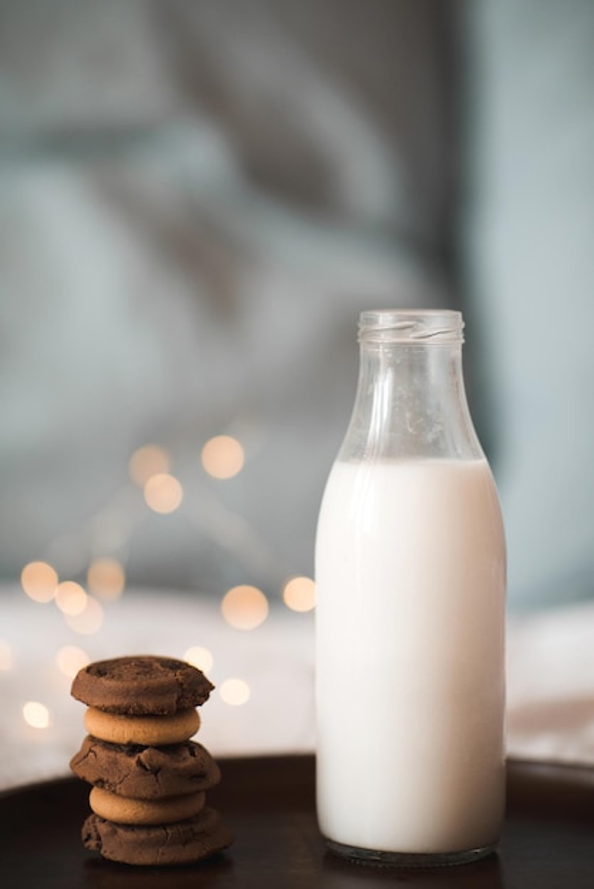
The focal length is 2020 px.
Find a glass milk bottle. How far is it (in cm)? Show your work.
Pixel: (409, 612)
Edge pixels: (409, 314), (409, 864)
Span in the image = 864 − 314 = 550 px
Real span ≈ 20.5 cm
Distance = focal length × real span / span in the image = 2020 × 20.5 / 550 = 75.3 cm
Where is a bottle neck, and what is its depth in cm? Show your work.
Pixel: (411, 391)
Edge pixels: (409, 457), (411, 313)
Span in the image = √((411 − 409)² + (457 − 313)²) = 144 px
Real span ≈ 5.5 cm
Distance = focal length × real span / span in the image = 2020 × 5.5 / 144 = 77.2 cm
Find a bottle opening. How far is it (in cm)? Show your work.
Pixel: (411, 325)
Edge pixels: (360, 325), (463, 325)
Span in the image = 463 − 360 = 103 px
Real span ≈ 3.9 cm
Distance = focal length × real span / span in the image = 2020 × 3.9 / 103 = 76.5 cm
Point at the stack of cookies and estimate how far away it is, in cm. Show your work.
Pixel: (147, 761)
Edge pixels: (131, 656), (162, 864)
Span in the image = √((162 − 131)² + (864 − 656)²) = 210 px
Real span ≈ 7.6 cm
Distance = focal length × real span / span in the image = 2020 × 7.6 / 210 = 73.1 cm
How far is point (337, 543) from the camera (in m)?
0.76
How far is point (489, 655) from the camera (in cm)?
75.8
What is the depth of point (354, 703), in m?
0.76
